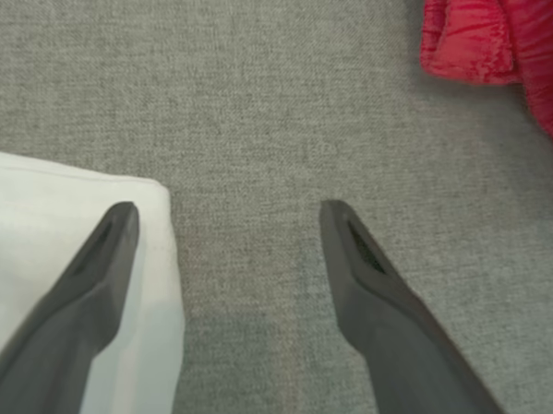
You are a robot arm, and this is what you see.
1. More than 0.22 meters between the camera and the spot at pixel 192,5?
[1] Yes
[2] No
[2]
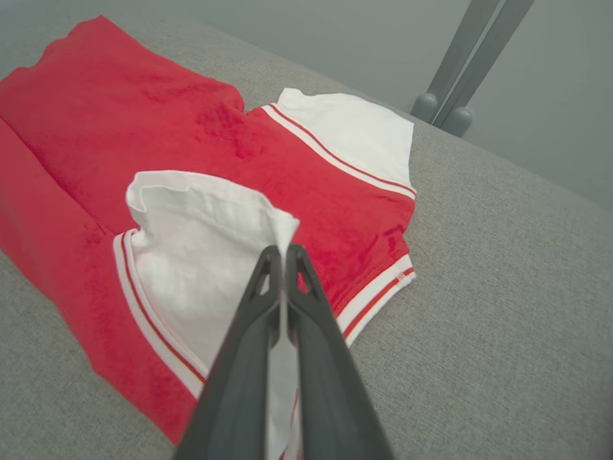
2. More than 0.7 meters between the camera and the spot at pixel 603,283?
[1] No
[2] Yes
[1]
